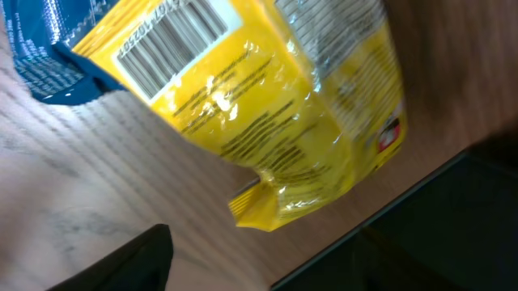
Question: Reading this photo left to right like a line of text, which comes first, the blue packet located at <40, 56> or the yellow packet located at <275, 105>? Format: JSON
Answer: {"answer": "the blue packet"}

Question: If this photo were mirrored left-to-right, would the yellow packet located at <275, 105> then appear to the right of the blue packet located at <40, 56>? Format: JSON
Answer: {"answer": "no"}

